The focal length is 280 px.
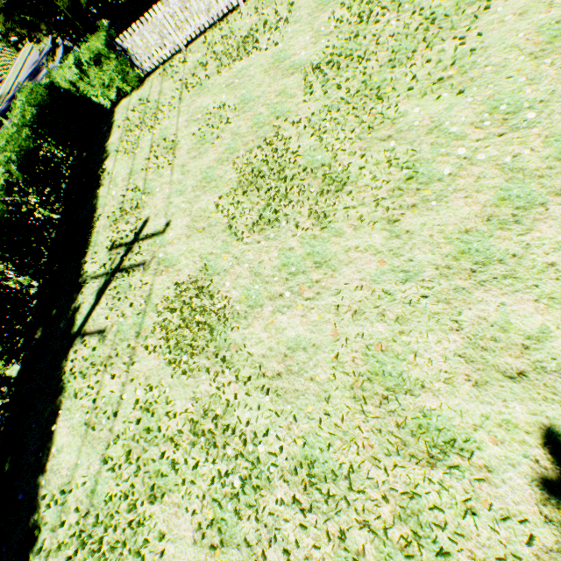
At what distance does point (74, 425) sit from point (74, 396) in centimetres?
55

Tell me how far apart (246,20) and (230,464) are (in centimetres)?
1203

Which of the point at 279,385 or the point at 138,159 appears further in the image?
the point at 138,159

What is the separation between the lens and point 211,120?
7648 mm

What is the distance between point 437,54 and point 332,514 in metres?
7.36

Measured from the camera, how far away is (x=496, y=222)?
3.62 meters

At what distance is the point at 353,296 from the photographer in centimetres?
407

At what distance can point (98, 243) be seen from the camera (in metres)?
7.85

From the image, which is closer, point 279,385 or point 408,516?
point 408,516

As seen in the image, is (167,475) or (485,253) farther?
(167,475)

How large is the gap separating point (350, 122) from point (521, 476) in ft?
18.7

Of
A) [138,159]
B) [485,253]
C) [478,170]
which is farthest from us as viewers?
[138,159]

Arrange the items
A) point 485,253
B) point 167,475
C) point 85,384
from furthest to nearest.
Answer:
point 85,384
point 167,475
point 485,253

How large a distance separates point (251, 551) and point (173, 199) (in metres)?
6.85

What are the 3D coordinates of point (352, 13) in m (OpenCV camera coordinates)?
(1.71, -6.33, 6.65)

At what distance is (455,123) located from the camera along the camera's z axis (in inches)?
173

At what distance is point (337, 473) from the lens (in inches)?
132

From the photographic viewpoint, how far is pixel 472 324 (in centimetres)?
332

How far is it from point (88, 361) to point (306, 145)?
6538 mm

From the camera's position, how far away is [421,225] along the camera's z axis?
403cm

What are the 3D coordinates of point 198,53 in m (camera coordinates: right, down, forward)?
(-2.83, -7.81, 9.67)

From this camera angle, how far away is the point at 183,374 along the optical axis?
486 cm

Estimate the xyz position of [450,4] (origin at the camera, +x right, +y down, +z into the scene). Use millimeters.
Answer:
(3267, -5283, 5375)
